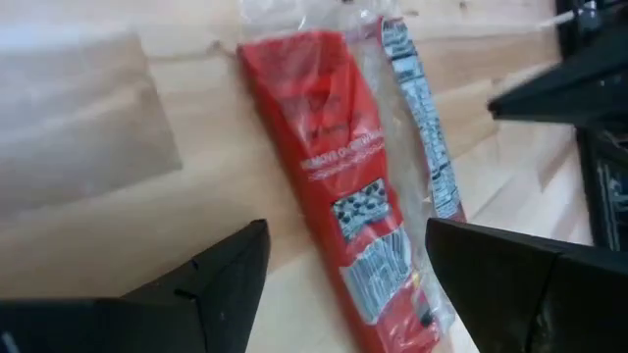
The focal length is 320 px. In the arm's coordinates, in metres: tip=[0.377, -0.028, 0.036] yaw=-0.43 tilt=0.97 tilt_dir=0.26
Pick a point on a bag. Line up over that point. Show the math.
Bag: pixel (342, 176)
Where the gripper would land: (346, 235)
Gap right in the picture ≈ 0.009 m
Gap up in the picture ≈ 0.024 m
Picture right, in the arm's axes = (cos(yaw), sin(yaw)) = (cos(-0.43), sin(-0.43)) = (0.909, -0.417)
Picture up, in the arm's axes = (-sin(yaw), cos(yaw)) = (0.417, 0.909)
Move = gap right × picture right + gap up × picture up = 0.009 × (0.909, -0.417) + 0.024 × (0.417, 0.909) = (0.018, 0.018) m
New position = tip + move = (0.377, -0.028) + (0.018, 0.018) = (0.395, -0.010) m
Length of the move = √(0.018² + 0.018²) = 0.025 m
Lined up to begin with (within 0.02 m)? 0.025 ≥ 0.02, so no
